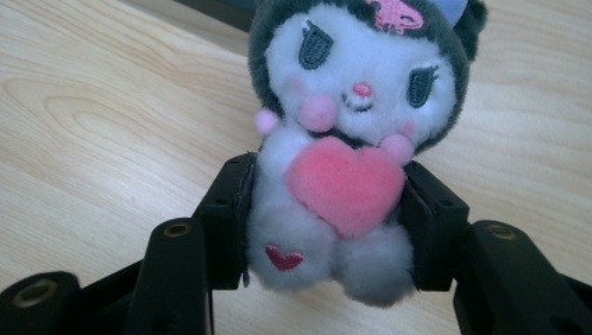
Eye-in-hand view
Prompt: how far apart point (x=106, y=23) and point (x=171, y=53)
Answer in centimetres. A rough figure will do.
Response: 5 centimetres

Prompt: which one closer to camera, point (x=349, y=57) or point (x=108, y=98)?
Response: Point (x=349, y=57)

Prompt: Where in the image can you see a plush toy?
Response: (x=349, y=140)

